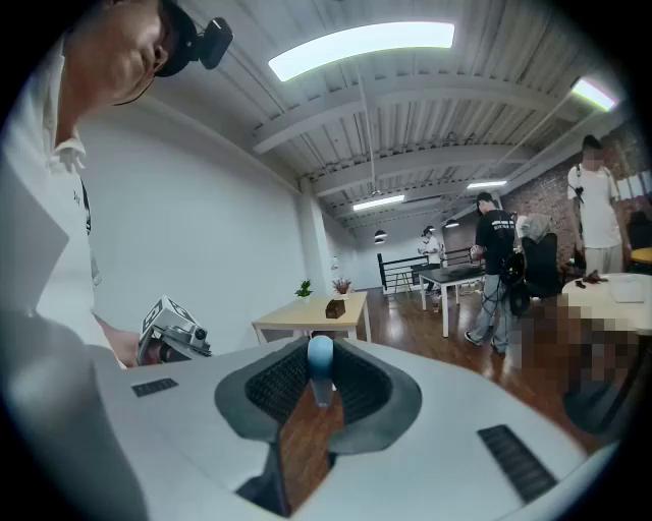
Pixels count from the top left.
Compared with the utility knife at (320, 365), is point (457, 327) closer to the camera? Answer: No
Between point (299, 181) and point (236, 183), which is further from where the shot was taken? Answer: point (299, 181)
Is point (188, 271) more in the foreground than point (370, 255)? Answer: Yes
Point (209, 149) — depth in centimetres? Leave out the unit. Answer: 94.6
Distance, the utility knife at (320, 365) to point (299, 181) in centimetres? Leave out the unit. Answer: 261.3
